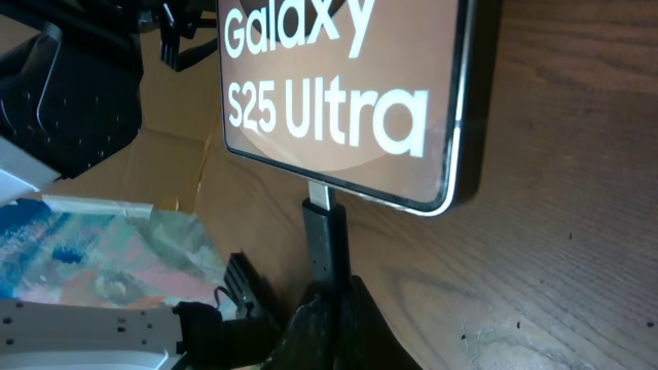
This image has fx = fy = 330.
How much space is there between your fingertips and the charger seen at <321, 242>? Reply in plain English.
The distance separating the charger seen at <321, 242> from the fingertips is 0.8 inches.

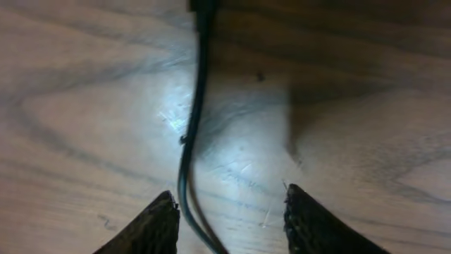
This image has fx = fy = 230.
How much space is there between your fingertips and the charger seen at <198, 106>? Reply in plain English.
The distance separating the charger seen at <198, 106> from the fingertips is 1.8 inches.

